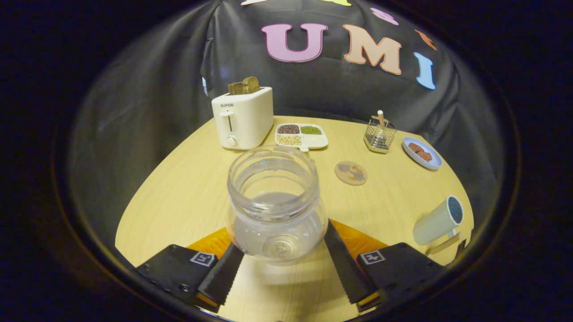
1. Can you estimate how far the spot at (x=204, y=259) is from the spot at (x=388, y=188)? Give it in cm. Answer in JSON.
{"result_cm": 36.3}
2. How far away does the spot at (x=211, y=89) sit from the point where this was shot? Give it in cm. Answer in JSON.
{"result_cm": 57.2}
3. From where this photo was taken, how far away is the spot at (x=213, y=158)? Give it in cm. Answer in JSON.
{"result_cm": 34.5}
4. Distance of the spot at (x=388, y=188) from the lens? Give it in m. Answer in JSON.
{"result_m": 0.288}
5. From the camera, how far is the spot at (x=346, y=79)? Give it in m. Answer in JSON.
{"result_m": 0.538}
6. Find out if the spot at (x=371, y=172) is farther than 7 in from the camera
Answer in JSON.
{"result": true}
